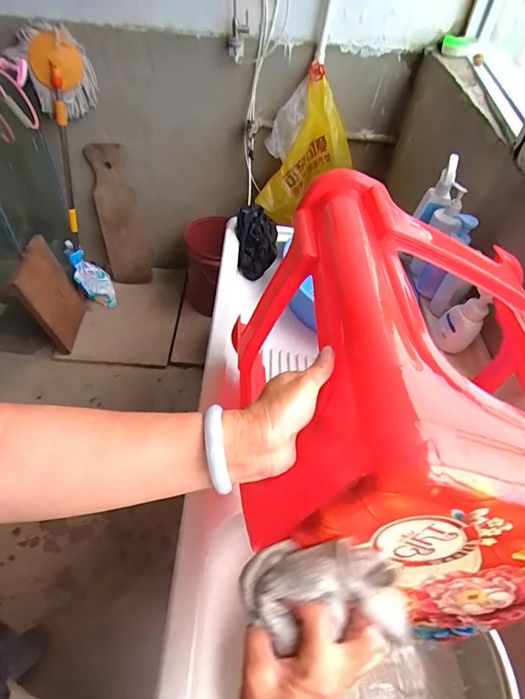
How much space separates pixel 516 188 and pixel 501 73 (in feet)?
2.99

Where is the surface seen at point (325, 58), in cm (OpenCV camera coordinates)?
(23.9, -110.0, 155.3)

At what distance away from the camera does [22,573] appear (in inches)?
49.08

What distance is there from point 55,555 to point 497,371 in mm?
1342

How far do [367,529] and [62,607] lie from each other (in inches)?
48.52

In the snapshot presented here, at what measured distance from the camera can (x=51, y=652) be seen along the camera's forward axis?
3.591 ft

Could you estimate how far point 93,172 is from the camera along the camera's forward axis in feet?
6.01

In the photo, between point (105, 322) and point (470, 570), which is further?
point (105, 322)

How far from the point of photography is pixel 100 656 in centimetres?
110.9

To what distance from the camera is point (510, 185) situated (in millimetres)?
869

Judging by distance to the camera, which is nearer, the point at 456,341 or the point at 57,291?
the point at 456,341

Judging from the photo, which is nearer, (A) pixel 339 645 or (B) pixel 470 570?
(A) pixel 339 645

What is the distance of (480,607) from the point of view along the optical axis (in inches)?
15.75

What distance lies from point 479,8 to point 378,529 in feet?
5.77

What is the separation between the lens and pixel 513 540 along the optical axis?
0.32 m

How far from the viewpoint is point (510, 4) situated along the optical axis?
1.33m

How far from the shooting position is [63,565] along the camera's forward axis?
1.27 m

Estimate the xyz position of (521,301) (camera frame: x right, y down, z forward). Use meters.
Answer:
(0.339, -0.062, 0.537)

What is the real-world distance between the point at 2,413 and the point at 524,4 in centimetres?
185.8

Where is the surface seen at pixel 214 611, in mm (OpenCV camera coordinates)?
(-73, 399, 625)

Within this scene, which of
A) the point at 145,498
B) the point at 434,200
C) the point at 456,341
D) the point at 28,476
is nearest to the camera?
the point at 28,476

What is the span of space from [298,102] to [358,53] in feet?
0.88

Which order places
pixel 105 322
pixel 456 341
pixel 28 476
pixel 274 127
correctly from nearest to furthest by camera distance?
pixel 28 476 < pixel 456 341 < pixel 274 127 < pixel 105 322
